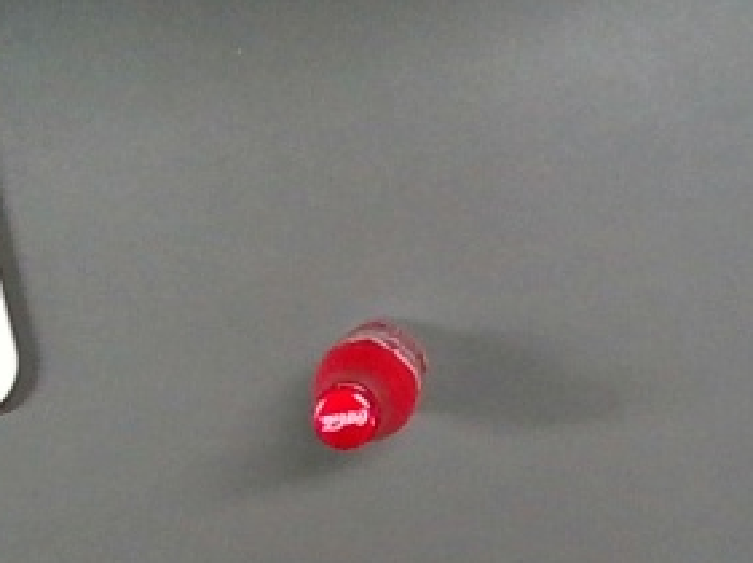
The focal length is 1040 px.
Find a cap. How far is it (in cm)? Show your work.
Pixel: (344, 411)
Endpoints: (312, 416), (379, 416)
Apparent size = 379 - 312 = 67 px
Actual size: about 2.8 cm
Distance from the camera = focal length * actual size / apparent size = 1040 * 2.8 / 67 = 43.5 cm
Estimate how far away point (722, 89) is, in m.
0.582
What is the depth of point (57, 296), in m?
0.600
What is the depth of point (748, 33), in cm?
57.7
